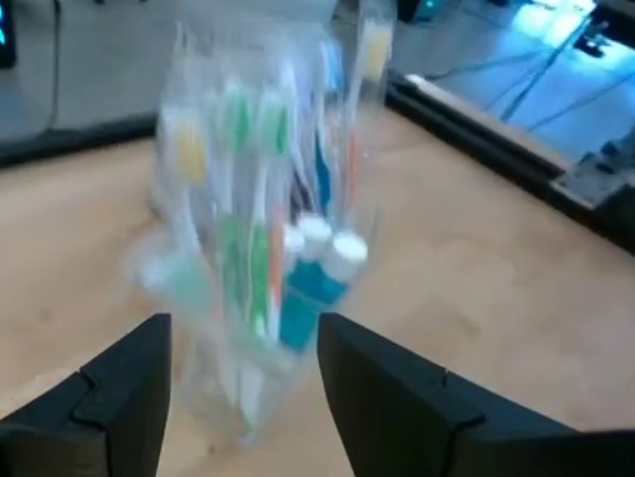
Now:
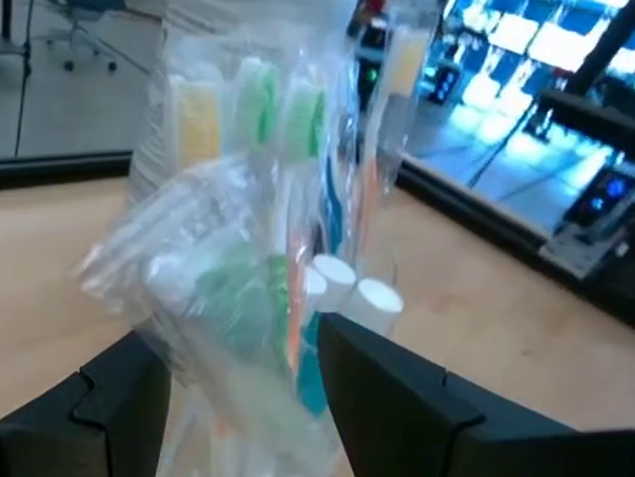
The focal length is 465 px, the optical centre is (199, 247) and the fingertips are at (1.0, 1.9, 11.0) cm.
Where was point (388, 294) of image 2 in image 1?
[358, 247]
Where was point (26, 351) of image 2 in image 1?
[85, 295]
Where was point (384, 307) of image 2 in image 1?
[352, 257]
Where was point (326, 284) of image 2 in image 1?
[304, 242]
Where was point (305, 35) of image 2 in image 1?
[283, 37]
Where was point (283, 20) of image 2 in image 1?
[263, 26]
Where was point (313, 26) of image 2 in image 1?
[289, 29]
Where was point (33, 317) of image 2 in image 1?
[89, 269]
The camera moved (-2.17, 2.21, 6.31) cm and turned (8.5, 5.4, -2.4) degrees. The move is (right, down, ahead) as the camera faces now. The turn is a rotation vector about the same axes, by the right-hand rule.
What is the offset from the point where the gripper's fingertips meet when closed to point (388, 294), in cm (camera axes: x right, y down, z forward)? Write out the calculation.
Same point in image 1: (358, 247)
Lens distortion: small
Corrected for the turn = (358, 247) rotated by (-8.5, -5.4, 2.4) degrees = (310, 321)
Shift in x = 310 - 388 = -78 px
Pixels from centre = 310 - 199 = 111 px
Depth = (focal length · move right - pixels from centre · move ahead) / shift = (465 · (-2.17) - 111 · 6.31) / (-78) = (-1009.05 - 700.41) / (-78) = -1709.46 / (-78) = 21.9 cm
Right of the camera = (x - centre x) · depth / focal length = (388 - 199) · 21.9 / 465 = 8.9 cm
Down from the camera = (y - centre y) · depth / focal length = (294 - 247) · 21.9 / 465 = 2.2 cm
Offset = (right, down, depth) - fingertips = (8.9, 2.2, 21.9) - (1.0, 1.9, 11.0) = (7.9, 0.3, 10.9) cm
Between the fingers? no
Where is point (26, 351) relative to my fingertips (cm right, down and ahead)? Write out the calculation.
Same point in image 1: (85, 295)
Lens distortion: small
Corrected for the turn = (85, 295) rotated by (-8.5, -5.4, 2.4) degrees = (30, 363)
Shift in y = 363 - 351 = 12 px
Pixels from centre = 363 - 247 = 116 px
Depth = (focal length · move down - pixels from centre · move ahead) / shift = (465 · 2.21 - 116 · 6.31) / 12 = (1027.65 - 731.96) / 12 = 295.69 / 12 = 24.6 cm
Right of the camera = (x - centre x) · depth / focal length = (26 - 199) · 24.6 / 465 = -9.2 cm
Down from the camera = (y - centre y) · depth / focal length = (351 - 247) · 24.6 / 465 = 5.5 cm
Offset = (right, down, depth) - fingertips = (-9.2, 5.5, 24.6) - (1.0, 1.9, 11.0) = (-10.2, 3.6, 13.6) cm
Between the fingers? no
